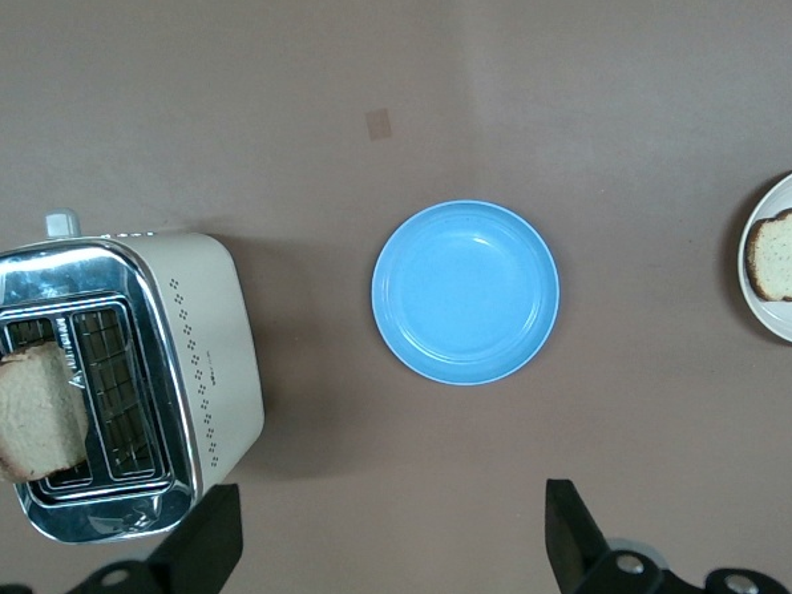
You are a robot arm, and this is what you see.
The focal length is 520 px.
Using the gripper's own axes, the move from the fingertips to the toaster at pixel (142, 308) is 20.9 cm to the left, 3.4 cm up and 23.0 cm forward.
Measured from the fingertips, the bread slice at pixel (43, 411) is 36.7 cm away.
My fingers reach the blue plate at pixel (465, 279) once I move 4.9 cm to the right, 4.7 cm up and 39.9 cm forward.
